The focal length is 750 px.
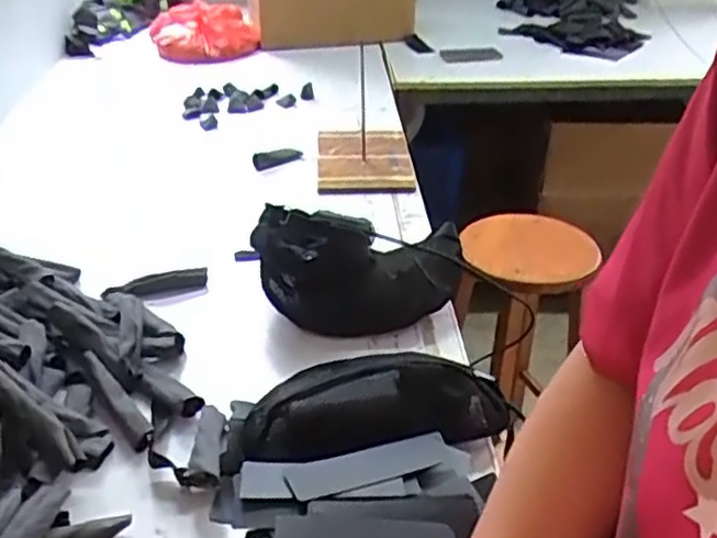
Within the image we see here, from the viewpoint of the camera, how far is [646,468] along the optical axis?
30.9cm

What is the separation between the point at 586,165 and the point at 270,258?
3.995 ft

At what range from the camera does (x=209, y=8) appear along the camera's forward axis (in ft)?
7.411

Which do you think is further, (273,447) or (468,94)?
(468,94)

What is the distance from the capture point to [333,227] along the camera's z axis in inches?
41.43

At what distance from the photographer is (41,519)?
2.293 feet

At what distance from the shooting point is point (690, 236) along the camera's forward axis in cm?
32.5

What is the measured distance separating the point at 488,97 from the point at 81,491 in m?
1.398

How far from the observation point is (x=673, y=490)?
28.6cm

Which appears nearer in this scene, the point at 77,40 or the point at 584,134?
the point at 584,134

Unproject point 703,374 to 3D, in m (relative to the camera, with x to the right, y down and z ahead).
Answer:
(0.131, 0.040, 0.287)

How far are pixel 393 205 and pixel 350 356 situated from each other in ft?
1.591

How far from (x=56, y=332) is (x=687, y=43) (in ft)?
6.464

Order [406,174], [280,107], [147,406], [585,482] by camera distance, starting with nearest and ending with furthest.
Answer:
[585,482] → [147,406] → [406,174] → [280,107]

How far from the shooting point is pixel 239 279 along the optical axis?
3.821 ft

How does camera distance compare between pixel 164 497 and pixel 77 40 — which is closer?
pixel 164 497

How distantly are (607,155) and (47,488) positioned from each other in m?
1.650

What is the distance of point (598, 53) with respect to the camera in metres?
2.219

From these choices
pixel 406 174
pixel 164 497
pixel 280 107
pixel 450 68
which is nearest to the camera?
pixel 164 497

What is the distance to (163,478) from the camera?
802 millimetres

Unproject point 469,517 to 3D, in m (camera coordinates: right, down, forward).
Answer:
(0.102, 0.229, 0.694)

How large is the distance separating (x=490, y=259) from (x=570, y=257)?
15.9 cm

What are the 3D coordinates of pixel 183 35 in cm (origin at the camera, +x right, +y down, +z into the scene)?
(-49.1, -65.6, 212.2)
